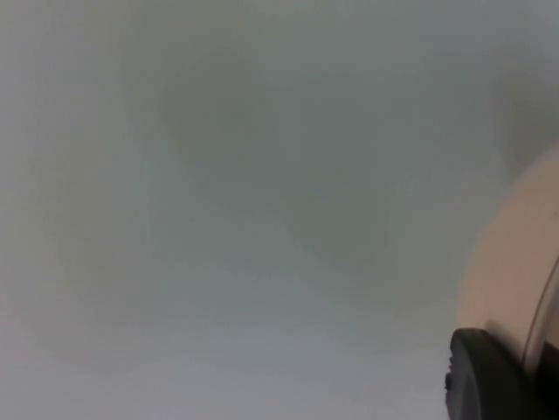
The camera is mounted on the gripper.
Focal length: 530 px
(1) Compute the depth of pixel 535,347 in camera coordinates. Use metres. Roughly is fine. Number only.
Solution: 0.11
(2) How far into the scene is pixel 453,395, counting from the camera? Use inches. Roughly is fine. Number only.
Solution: 5
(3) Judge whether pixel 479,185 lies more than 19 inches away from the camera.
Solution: no
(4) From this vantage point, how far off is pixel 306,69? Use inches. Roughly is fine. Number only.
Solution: 11
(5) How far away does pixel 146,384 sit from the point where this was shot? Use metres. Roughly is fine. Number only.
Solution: 0.29
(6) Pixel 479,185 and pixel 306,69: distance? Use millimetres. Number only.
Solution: 103
